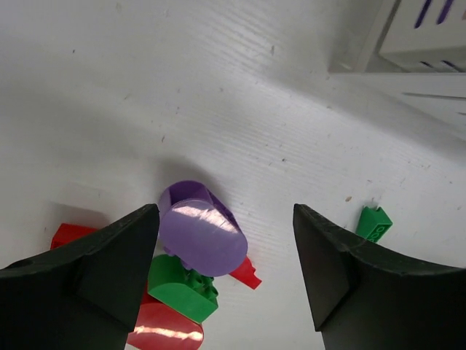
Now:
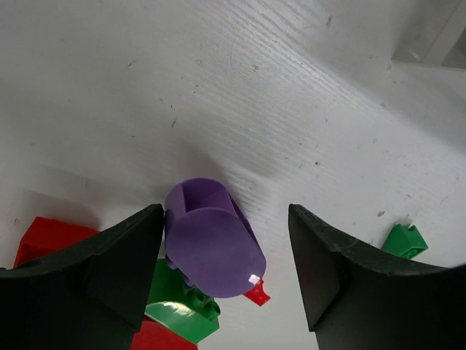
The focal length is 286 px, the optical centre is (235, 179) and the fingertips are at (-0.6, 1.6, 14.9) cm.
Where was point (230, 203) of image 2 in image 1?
[210, 198]
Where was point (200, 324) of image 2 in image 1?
[202, 304]
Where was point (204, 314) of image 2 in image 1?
[204, 295]
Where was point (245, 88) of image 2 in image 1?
[215, 106]
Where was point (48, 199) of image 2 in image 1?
[70, 208]
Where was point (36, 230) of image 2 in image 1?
[63, 232]
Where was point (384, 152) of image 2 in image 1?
[339, 145]
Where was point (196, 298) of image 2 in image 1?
[195, 281]
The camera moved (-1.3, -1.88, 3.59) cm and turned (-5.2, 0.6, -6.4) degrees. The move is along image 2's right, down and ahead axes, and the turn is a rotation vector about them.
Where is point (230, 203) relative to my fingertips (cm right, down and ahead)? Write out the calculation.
Match in image 1: (210, 198)
Lens distortion: small
Without the rotation = (210, 198) rotated by (5.2, -0.6, 6.4) degrees = (207, 169)
Parallax in y = 169 - 203 = -34 px
Pixels from centre = 169 - 179 = -10 px
Depth = (focal length × move down - pixels from centre × move ahead) / parallax = (286 × (-1.88) - (-10) × 3.59) / (-34) = (-537.68 - (-35.9)) / (-34) = -501.78 / (-34) = 14.8 cm
Right of the camera = (x - centre x) × depth / focal length = (230 - 235) × 14.8 / 286 = -0.3 cm
Down from the camera = (y - centre y) × depth / focal length = (203 - 179) × 14.8 / 286 = 1.2 cm
From the fingertips = (right, down, depth) - fingertips = (-0.3, 1.2, 14.8) - (-0.6, 1.6, 14.9) = (0.3, -0.4, -0.1) cm
Would closing now pinch that exact spot? yes
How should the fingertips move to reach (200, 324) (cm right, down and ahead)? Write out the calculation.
Match in image 1: (202, 304)
Lens distortion: small
Without the rotation = (202, 304) rotated by (5.2, -0.6, 6.4) degrees = (188, 270)
Parallax in y = 270 - 324 = -54 px
Pixels from centre = 270 - 179 = 91 px
Depth = (focal length × move down - pixels from centre × move ahead) / parallax = (286 × (-1.88) - 91 × 3.59) / (-54) = (-537.68 - 326.69) / (-54) = -864.37 / (-54) = 16.0 cm
Right of the camera = (x - centre x) × depth / focal length = (200 - 235) × 16.0 / 286 = -2.0 cm
Down from the camera = (y - centre y) × depth / focal length = (324 - 179) × 16.0 / 286 = 8.1 cm
From the fingertips = (right, down, depth) - fingertips = (-2.0, 8.1, 16.0) - (-0.6, 1.6, 14.9) = (-1.4, 6.5, 1.1) cm
Would closing now pinch that exact spot? no
